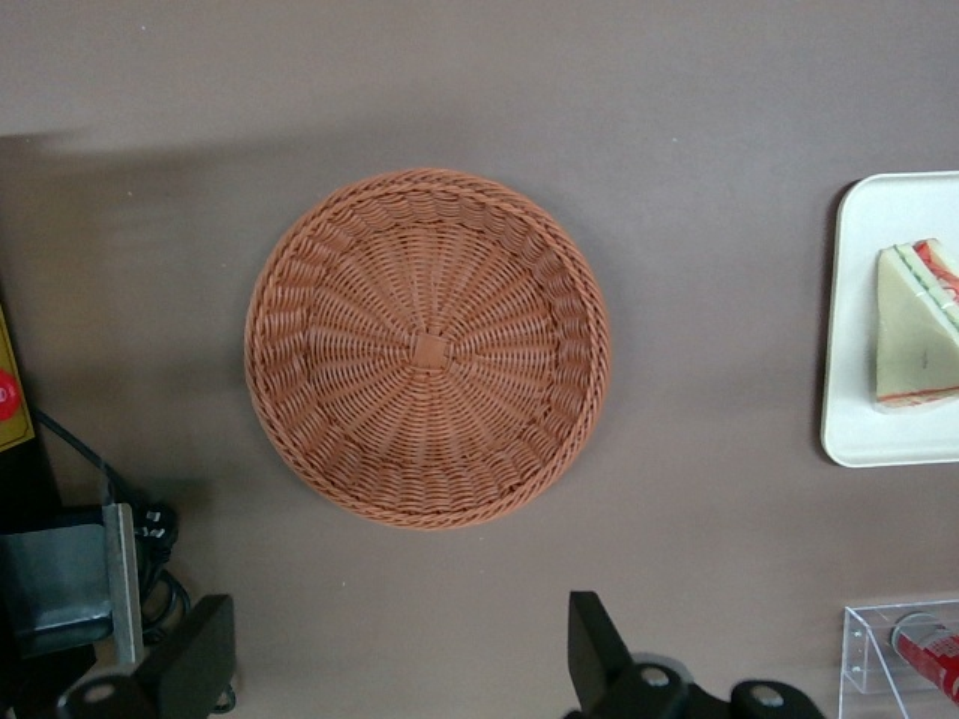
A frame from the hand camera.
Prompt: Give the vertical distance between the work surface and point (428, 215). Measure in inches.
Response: 0.9

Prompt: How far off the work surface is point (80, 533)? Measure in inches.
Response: 2.6

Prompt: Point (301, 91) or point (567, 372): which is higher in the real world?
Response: point (567, 372)

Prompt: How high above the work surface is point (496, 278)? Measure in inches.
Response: 0.6

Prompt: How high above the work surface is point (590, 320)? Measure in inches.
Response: 2.3

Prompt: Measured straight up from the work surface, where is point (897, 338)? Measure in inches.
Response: 1.1

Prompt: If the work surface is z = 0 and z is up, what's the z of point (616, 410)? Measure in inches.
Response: 0.0

